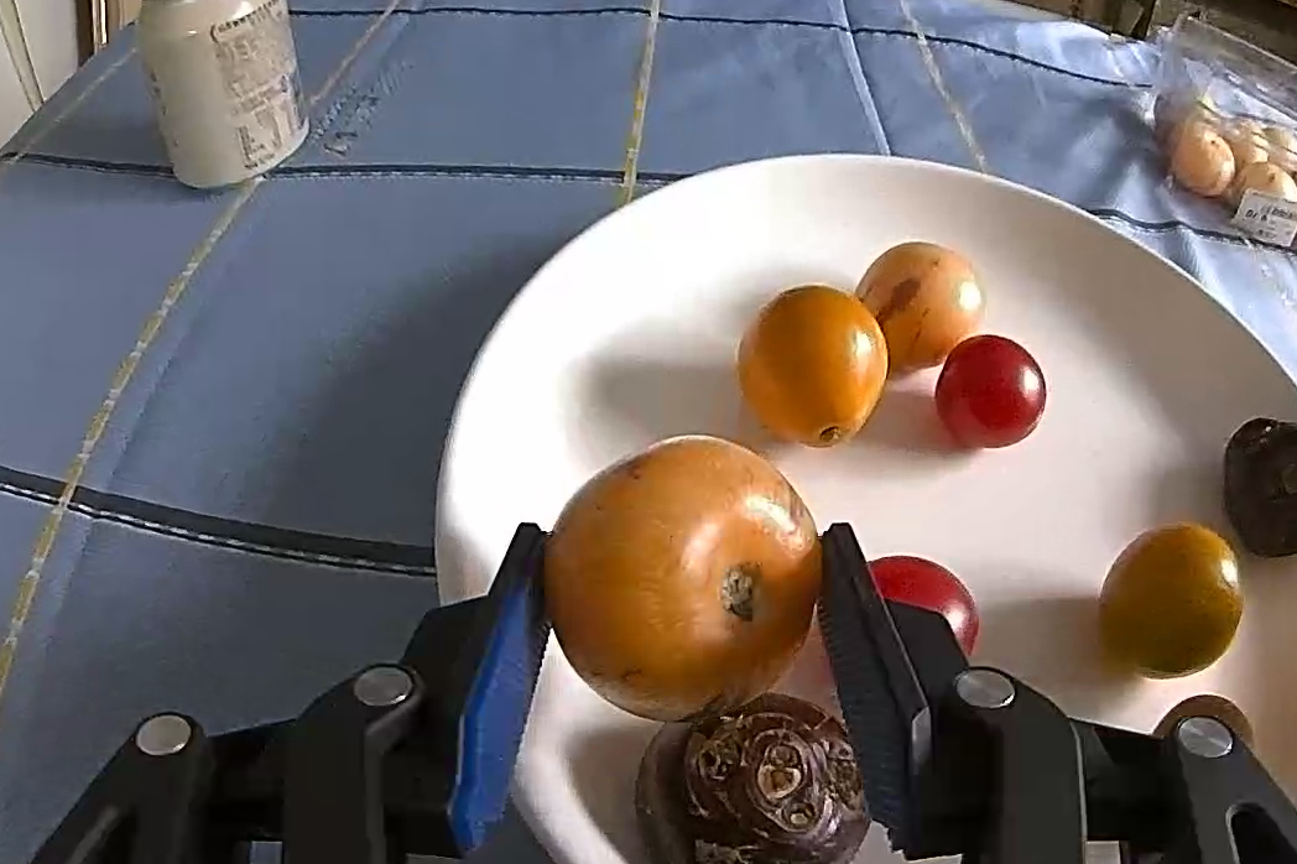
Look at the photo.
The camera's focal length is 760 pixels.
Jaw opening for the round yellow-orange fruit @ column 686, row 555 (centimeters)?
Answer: Just about 4.1 cm.
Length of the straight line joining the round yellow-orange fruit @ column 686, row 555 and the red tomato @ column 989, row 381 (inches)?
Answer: They're about 4.6 in apart.
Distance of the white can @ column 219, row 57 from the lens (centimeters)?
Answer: The white can @ column 219, row 57 sits about 22.6 cm away.
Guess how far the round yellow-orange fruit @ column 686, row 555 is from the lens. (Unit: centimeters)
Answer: Looks like 10.1 cm.
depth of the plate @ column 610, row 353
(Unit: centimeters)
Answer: It's roughly 19.9 cm from the lens.
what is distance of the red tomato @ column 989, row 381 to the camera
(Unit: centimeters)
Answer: Close to 18.6 cm.
